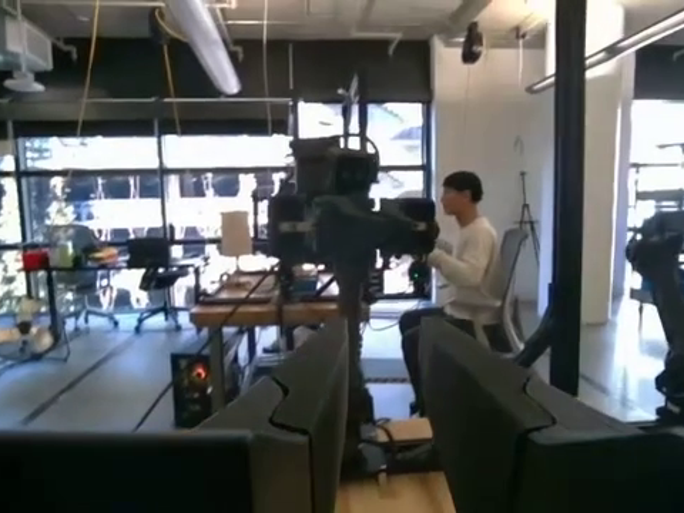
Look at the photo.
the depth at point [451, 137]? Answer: 4.681 m.
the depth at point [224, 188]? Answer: 4.689 m.
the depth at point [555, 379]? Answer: 0.757 m.
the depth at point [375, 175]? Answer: 0.512 m.
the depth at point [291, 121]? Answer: 4.699 m.
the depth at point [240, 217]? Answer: 2.633 m.
